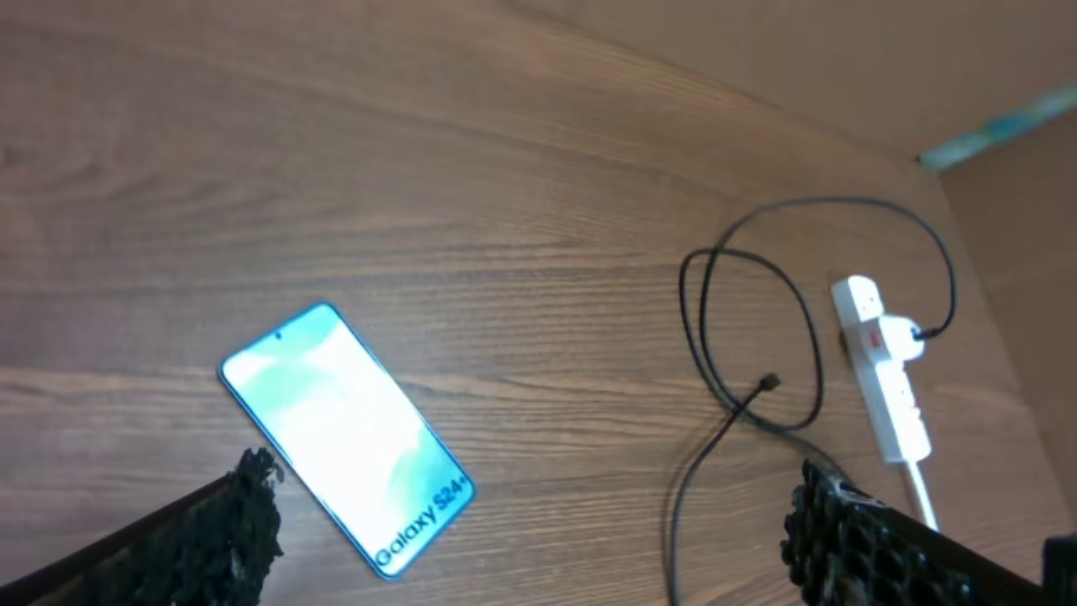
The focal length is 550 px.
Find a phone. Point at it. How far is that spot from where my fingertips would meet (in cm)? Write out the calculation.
Where the fingertips would meet: at (534, 497), depth ≈ 9.5 cm
Phone: at (315, 389), depth ≈ 32.6 cm
Forward = object depth - fingertip depth = 32.6 - 9.5 = 23.1 cm
Right of the fingertips ≈ -13.3 cm
Down from the fingertips ≈ 1.7 cm
Total distance = sqrt(forward^2 + right^2 + down^2) = sqrt(23.1^2 + (-13.3)^2 + 1.7^2) = 26.7 cm
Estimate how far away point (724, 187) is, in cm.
60.6
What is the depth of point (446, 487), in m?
0.342
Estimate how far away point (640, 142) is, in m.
0.563
